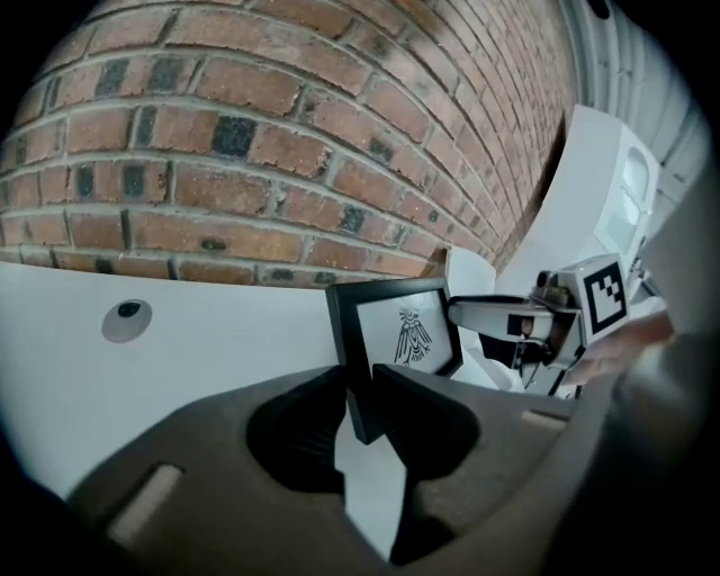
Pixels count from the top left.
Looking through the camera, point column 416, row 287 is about 142 mm away.
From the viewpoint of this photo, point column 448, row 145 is 230 mm away.
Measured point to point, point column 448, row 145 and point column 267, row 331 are 396 mm apart.
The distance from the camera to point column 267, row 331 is 165 mm.
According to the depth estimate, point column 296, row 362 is 152 mm from the camera.
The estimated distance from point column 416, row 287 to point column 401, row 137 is 220 mm.
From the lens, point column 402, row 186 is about 248 mm away.
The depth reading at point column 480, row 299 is 156 mm.
